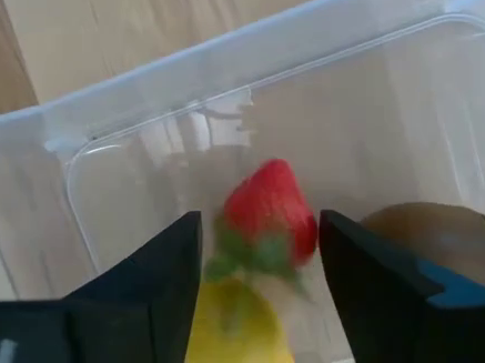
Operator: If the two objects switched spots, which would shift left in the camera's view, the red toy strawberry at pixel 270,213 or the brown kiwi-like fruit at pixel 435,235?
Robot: the brown kiwi-like fruit
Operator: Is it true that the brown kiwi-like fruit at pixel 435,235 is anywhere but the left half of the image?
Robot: yes
